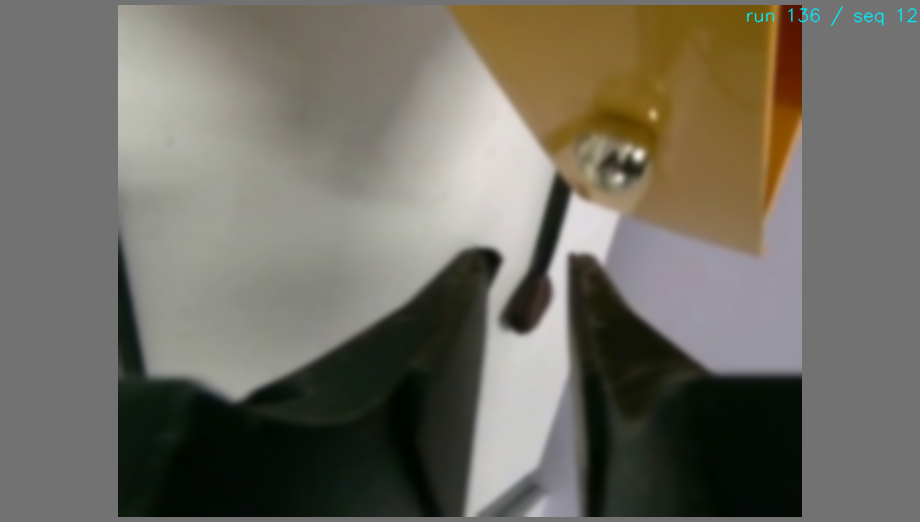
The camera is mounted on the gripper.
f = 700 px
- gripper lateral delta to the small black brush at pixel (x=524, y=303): 1.6 cm to the left
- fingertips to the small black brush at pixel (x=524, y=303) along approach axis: 18.5 cm
